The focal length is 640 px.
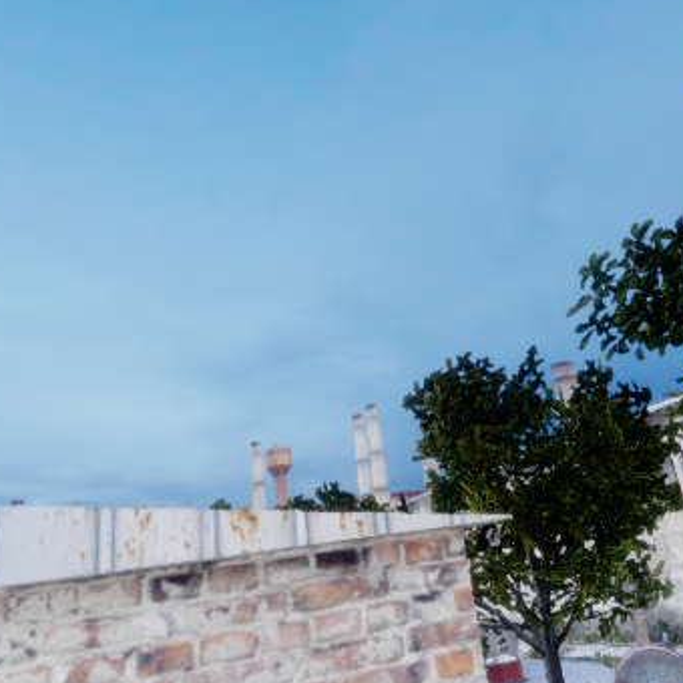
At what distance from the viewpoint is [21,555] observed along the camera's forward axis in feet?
11.6

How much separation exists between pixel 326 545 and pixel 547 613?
8202mm

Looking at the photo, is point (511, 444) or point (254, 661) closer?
point (254, 661)

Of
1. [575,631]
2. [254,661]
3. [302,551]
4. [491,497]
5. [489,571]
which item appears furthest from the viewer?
[575,631]

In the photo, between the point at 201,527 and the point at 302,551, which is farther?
the point at 302,551

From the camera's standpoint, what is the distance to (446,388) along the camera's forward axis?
11.6 m

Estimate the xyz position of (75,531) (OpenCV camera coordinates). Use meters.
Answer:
(-1.36, 0.99, 3.66)

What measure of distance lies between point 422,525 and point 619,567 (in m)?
6.79

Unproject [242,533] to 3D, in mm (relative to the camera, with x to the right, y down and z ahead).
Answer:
(-538, 1104, 3904)

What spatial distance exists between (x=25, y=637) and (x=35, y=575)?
38cm

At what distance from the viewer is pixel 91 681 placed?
3.66 metres

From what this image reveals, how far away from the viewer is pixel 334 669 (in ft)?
13.2

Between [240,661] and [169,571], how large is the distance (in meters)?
0.65

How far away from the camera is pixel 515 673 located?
25.9 meters

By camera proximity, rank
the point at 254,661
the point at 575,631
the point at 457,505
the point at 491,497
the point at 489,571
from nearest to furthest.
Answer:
the point at 254,661, the point at 491,497, the point at 489,571, the point at 457,505, the point at 575,631

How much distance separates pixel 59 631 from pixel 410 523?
203 cm

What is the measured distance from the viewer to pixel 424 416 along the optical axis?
503 inches

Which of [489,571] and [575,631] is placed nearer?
[489,571]

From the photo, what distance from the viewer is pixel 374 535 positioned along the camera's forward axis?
13.6 ft

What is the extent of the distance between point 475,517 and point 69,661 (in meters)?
2.47

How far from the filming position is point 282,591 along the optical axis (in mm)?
4098

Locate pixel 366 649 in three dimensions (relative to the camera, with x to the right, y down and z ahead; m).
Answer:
(0.19, 1.91, 4.12)

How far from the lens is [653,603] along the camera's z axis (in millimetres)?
28567
